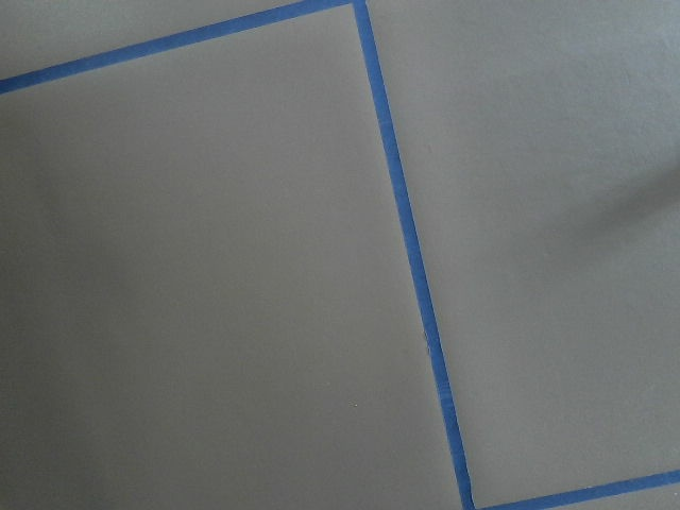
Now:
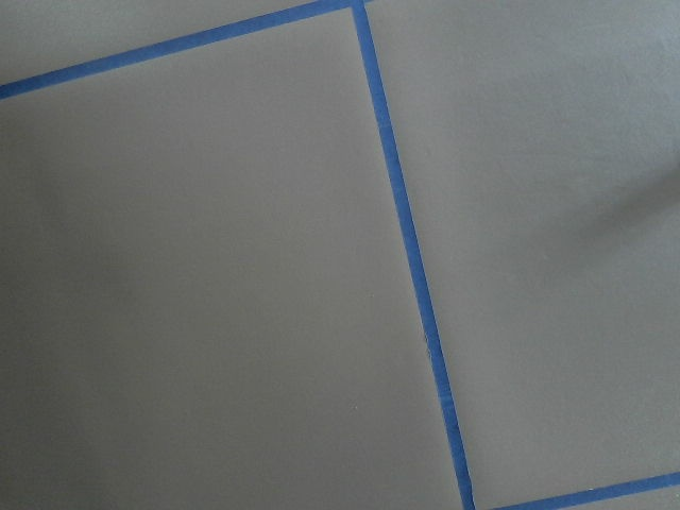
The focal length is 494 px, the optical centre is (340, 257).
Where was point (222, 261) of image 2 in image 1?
[222, 258]
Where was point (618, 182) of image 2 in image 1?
[619, 180]
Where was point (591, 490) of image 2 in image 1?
[590, 488]
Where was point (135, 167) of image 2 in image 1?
[135, 163]
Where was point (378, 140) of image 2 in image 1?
[379, 137]
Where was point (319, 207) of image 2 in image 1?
[319, 204]
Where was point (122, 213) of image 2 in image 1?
[122, 209]
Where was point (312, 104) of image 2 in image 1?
[313, 101]
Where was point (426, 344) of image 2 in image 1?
[426, 342]
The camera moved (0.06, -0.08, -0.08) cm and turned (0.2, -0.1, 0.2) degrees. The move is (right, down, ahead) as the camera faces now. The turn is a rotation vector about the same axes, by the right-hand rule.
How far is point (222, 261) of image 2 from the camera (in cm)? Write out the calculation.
Same point in image 1: (222, 258)
Lens distortion: small
Without the rotation = (222, 258) rotated by (-0.2, 0.1, -0.2) degrees = (223, 260)
Disparity in x = 223 - 222 = 1 px, too small to triangulate
Estimated depth: about 37.1 cm
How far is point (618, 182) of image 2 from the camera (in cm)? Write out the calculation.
Same point in image 1: (619, 180)
Lens distortion: small
Without the rotation = (619, 180) rotated by (-0.2, 0.1, -0.2) degrees = (620, 181)
Disparity in x = 620 - 618 = 2 px, too small to triangulate
Estimated depth: about 35.5 cm
